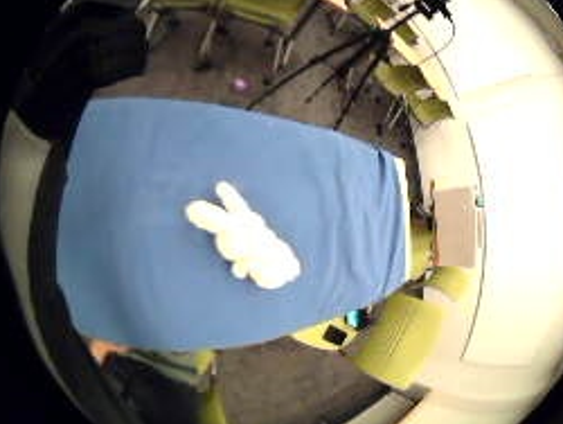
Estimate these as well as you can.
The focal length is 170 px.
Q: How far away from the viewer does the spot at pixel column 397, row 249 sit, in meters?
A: about 0.448 meters
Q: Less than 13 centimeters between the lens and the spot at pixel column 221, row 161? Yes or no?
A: no
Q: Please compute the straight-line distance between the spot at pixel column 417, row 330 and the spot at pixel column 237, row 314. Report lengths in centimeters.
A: about 90.3 centimeters
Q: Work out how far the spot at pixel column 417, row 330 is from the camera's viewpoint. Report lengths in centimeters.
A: about 55.7 centimeters
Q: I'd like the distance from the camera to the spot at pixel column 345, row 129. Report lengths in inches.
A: about 58.6 inches
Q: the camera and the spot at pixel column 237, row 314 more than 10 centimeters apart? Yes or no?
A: yes
